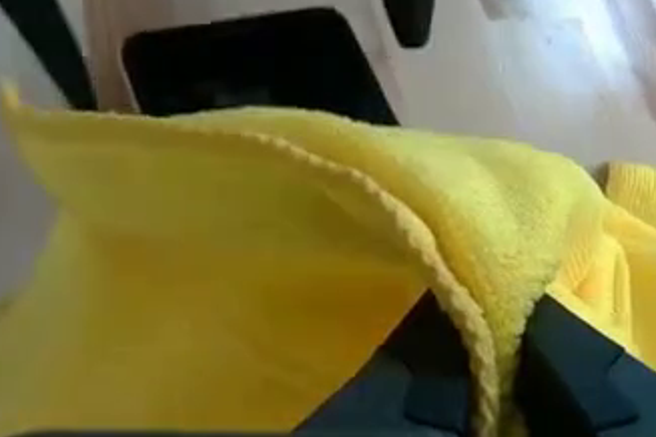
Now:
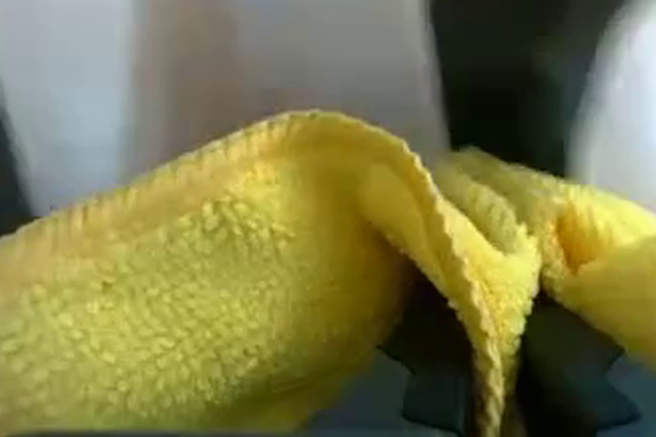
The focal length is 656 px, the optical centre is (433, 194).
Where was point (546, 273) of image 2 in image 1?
moved
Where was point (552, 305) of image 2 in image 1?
on the gripper
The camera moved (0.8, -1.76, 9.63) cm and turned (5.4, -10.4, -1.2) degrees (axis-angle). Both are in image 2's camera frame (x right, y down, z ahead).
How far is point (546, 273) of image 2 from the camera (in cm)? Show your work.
Match in image 1: it moved, so can't triangulate
Depth by eye ≈ 9.5 cm
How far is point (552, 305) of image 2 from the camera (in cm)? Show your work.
Match in image 1: it moves with the camera, so can't triangulate
Depth by eye ≈ 9.1 cm
